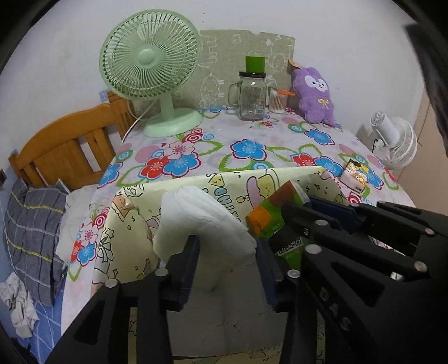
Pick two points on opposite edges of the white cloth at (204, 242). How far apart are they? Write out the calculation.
Real size ≈ 7.3 cm
Edge pixels: (161, 206), (234, 268)
Size in the image = √((234 − 161)² + (268 − 206)²) = 96 px
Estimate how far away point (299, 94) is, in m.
0.452
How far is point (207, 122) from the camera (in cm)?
44.7
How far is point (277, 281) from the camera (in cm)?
6.5
